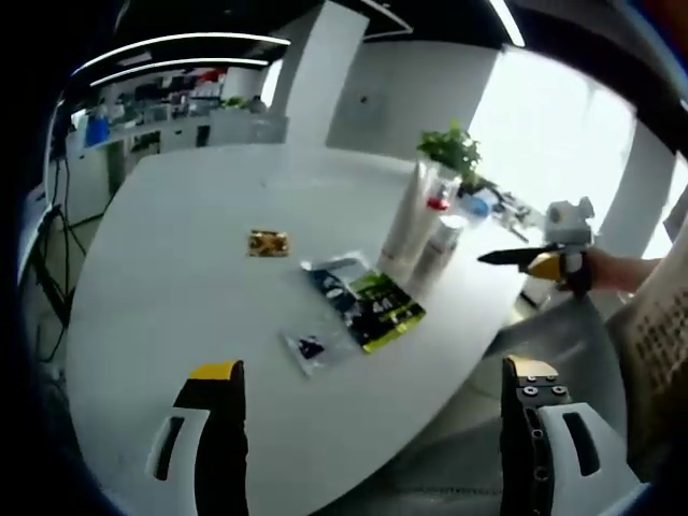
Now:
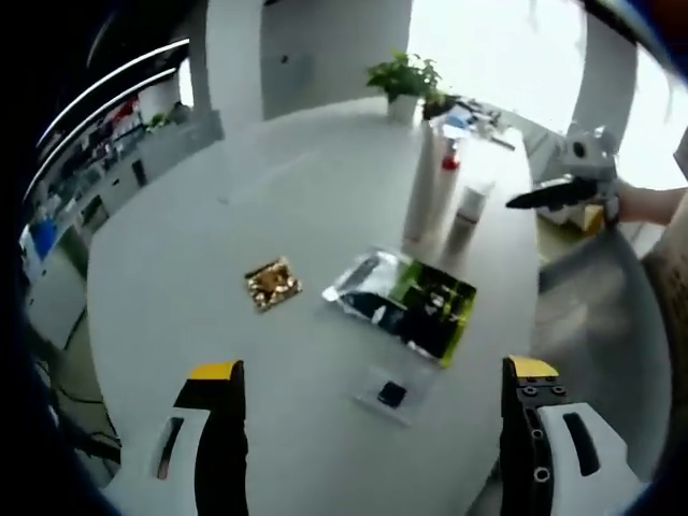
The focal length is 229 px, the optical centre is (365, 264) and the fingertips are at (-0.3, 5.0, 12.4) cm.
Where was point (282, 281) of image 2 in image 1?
[276, 245]
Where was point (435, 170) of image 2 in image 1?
[417, 201]
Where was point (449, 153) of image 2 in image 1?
[438, 196]
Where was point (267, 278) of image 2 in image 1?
[266, 240]
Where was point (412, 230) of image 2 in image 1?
[388, 248]
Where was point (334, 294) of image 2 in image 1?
[309, 266]
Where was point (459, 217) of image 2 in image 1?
[428, 245]
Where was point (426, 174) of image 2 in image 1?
[409, 204]
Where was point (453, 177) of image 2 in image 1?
[435, 217]
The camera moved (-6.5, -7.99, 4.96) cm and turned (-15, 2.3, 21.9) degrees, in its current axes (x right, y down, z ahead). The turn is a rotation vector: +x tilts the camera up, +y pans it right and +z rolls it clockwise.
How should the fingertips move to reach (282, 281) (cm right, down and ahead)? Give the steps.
Match in image 1: (276, 245)
Lens distortion: small
With the camera's turn undone = (276, 245) rotated by (15, -2.3, -21.9) degrees = (249, 222)
Shift in y = 222 − 281 = -59 px
Pixels from centre = 222 − 264 = -42 px
Depth = (focal length × move down − pixels from centre × move ahead) ÷ shift = (229 × (-7.99) − (-42) × 4.96) ÷ (-59) = (-1829.71 − (-208.32)) ÷ (-59) = -1621.39 ÷ (-59) = 27.5 cm
Right of the camera ≈ -10.5 cm
Down from the camera ≈ 2.2 cm
From the fingertips = (right, down, depth) − fingertips = (-10.5, 2.2, 27.5) − (-0.3, 5.0, 12.4) = (-10.2, -2.8, 15.1) cm
Between the fingers? no
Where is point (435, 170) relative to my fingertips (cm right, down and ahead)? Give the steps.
Match in image 1: (417, 201)
Lens distortion: too large to triangulate
Depth ≈ 21.8 cm
Right of the camera ≈ 7.4 cm
Down from the camera ≈ -9.9 cm
From the fingertips = (right, down, depth) − fingertips = (7.4, -9.9, 21.8) − (-0.3, 5.0, 12.4) = (7.7, -14.9, 9.4) cm
Between the fingers? no
